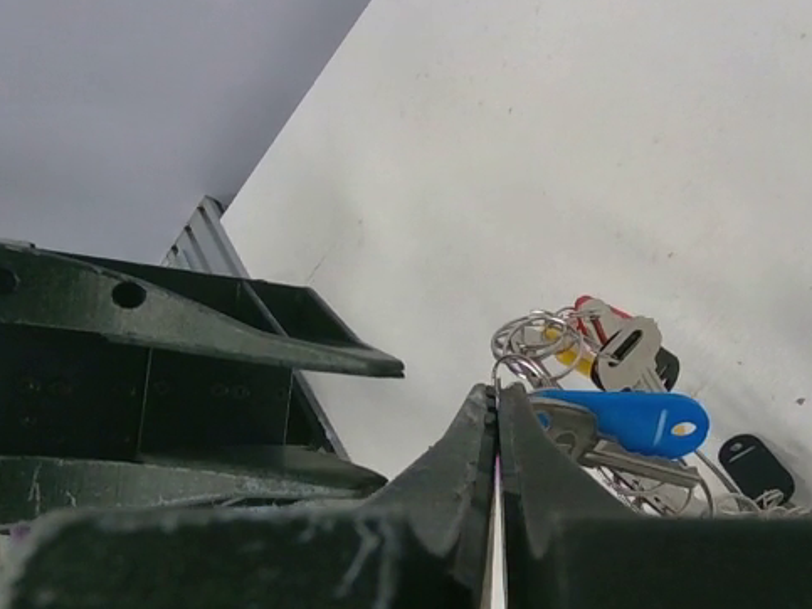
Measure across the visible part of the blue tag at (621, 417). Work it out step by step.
Actual size ~ 1.3 cm
Edge pixels: (621, 442), (623, 392)
Apparent size = sqrt((623 - 621)**2 + (442 - 392)**2) = 50 px
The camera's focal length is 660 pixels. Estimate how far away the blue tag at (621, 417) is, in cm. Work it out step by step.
Distance = focal length * actual size / apparent size = 660 * 1.3 / 50 = 17.2 cm
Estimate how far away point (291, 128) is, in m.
0.69
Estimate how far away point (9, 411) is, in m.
0.19
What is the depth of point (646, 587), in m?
0.03
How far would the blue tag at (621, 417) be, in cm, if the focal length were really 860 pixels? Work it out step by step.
Distance = focal length * actual size / apparent size = 860 * 1.3 / 50 = 22.4 cm
